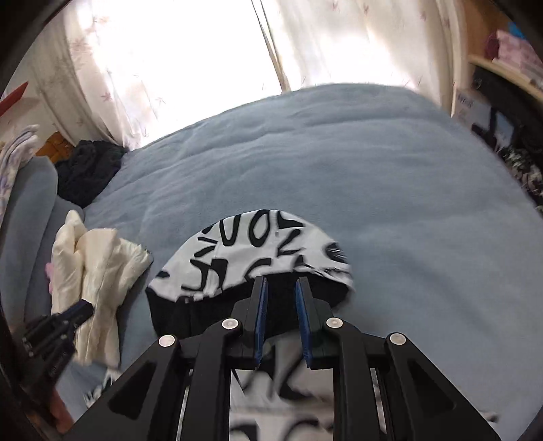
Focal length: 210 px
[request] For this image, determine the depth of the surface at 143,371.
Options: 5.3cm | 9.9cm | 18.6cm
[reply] 5.3cm
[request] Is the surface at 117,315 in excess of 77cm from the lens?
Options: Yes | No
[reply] No
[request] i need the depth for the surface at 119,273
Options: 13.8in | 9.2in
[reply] 13.8in
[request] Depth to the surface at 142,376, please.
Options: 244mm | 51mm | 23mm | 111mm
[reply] 51mm
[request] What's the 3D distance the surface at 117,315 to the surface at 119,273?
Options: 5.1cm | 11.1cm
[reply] 11.1cm
